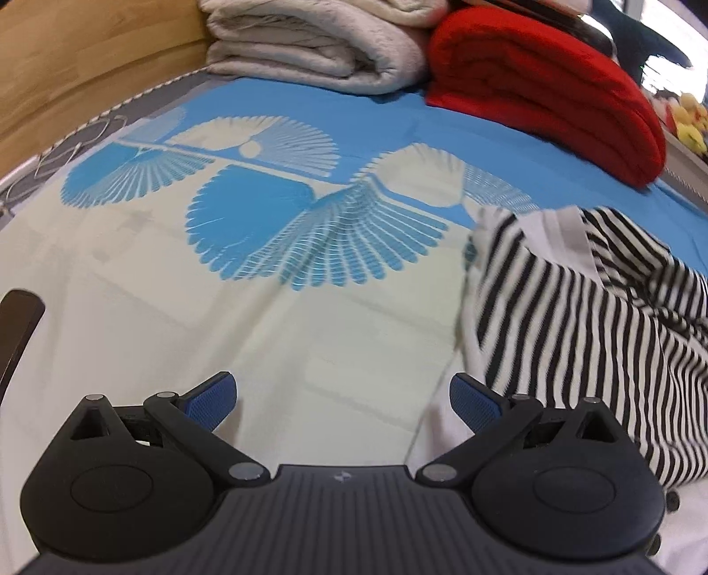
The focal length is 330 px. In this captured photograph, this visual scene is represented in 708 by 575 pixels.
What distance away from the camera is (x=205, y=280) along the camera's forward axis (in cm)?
25.1

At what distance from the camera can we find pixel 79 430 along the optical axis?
6.5 centimetres

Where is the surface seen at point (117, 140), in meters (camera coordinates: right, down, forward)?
(-0.411, -0.284, 0.437)

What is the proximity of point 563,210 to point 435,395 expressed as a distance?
251 mm

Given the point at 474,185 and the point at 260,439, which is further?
the point at 474,185

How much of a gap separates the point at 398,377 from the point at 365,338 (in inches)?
1.43

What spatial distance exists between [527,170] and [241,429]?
516 millimetres

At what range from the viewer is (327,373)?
0.207 metres

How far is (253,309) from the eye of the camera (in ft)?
0.766

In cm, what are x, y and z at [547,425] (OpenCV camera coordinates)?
(6.0, 3.8, 7.9)

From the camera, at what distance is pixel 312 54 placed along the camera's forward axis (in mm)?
578

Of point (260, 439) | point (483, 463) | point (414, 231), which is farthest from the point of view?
point (414, 231)

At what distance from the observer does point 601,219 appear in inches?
10.55

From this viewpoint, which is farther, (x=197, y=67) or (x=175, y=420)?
(x=197, y=67)

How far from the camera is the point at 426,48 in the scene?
1.803 ft

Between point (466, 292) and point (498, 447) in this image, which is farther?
point (466, 292)

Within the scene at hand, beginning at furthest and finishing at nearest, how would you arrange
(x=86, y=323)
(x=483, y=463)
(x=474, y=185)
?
(x=474, y=185)
(x=86, y=323)
(x=483, y=463)

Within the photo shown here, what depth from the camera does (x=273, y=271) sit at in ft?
0.840

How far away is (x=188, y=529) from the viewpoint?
0.041 m

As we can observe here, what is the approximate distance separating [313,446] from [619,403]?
0.765 feet

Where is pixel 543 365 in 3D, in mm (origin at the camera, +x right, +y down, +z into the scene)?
(138, 47, 199)

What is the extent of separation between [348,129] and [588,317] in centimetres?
41.6

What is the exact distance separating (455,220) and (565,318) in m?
0.153
